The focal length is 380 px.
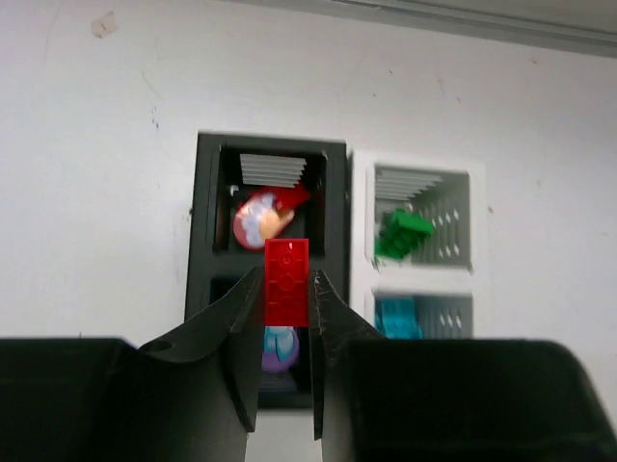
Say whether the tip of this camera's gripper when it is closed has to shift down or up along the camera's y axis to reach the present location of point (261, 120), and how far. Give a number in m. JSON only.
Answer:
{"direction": "up", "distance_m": 0.140}

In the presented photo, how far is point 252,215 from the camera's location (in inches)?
13.19

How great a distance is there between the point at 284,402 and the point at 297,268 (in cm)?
13.6

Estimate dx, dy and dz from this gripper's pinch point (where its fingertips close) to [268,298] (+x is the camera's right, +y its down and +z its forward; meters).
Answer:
(-0.007, 0.008, -0.003)

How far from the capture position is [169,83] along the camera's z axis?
404 mm

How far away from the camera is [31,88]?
0.386m

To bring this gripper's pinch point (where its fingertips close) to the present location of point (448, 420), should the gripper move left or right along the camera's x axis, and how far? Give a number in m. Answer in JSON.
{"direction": "right", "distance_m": 0.017}

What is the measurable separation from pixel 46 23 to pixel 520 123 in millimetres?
544

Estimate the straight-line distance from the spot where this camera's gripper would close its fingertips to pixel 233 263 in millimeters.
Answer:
112

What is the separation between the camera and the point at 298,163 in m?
0.291

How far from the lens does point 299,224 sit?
1.209 ft

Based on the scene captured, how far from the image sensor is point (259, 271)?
5.53 inches

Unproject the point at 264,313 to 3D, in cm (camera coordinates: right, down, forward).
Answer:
(-1.4, 3.0, 14.3)

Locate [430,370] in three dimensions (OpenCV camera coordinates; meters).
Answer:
(0.011, 0.012, 0.032)

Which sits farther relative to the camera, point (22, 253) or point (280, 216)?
point (22, 253)

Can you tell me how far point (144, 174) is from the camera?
38.5cm

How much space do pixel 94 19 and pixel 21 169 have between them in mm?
181

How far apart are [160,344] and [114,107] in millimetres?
391

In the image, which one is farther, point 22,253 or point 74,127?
point 74,127

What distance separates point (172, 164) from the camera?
0.391m

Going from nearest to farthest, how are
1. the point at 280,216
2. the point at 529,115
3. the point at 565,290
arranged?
the point at 280,216 < the point at 565,290 < the point at 529,115

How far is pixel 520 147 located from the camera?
1.456 ft

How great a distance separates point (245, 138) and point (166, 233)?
0.161m

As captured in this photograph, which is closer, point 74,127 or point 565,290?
point 74,127

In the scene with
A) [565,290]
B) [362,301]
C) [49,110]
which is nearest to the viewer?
[362,301]

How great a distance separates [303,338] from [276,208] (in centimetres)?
11.4

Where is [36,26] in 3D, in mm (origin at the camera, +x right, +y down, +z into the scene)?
(-281, -221, 397)
